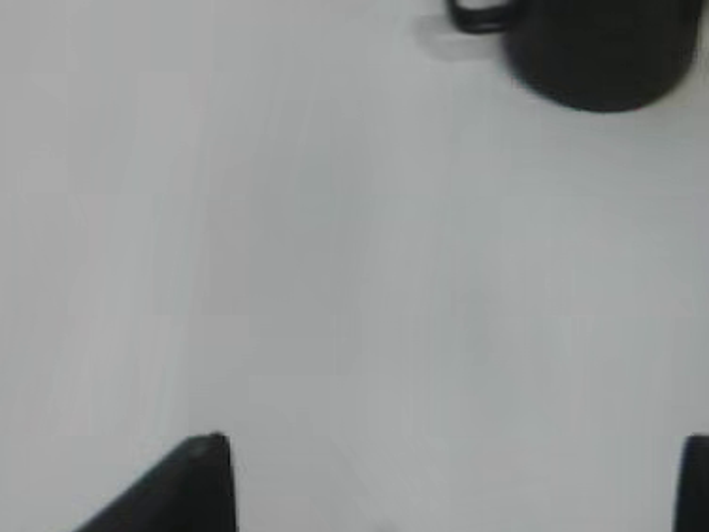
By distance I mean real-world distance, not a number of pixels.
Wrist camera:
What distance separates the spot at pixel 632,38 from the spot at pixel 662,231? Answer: 81 millimetres
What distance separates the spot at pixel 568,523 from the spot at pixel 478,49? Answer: 234 millimetres
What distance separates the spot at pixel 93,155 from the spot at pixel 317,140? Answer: 95 millimetres
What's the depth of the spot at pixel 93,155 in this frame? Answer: 406 millimetres
